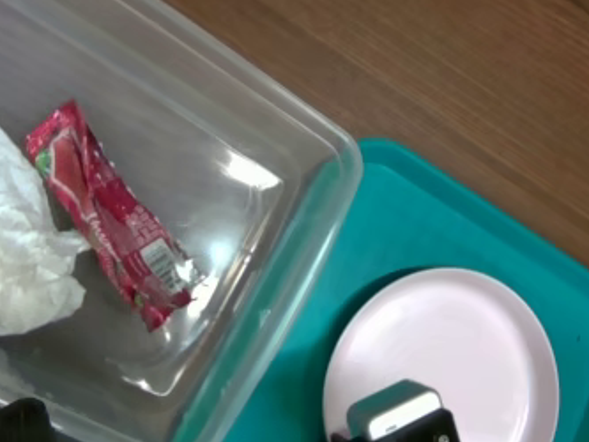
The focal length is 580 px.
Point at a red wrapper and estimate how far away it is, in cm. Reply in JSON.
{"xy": [145, 264], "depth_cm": 32.1}
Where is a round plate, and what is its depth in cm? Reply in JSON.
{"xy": [448, 333], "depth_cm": 41.8}
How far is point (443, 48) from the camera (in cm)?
43.9
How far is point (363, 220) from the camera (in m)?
0.405
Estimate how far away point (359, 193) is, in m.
0.405
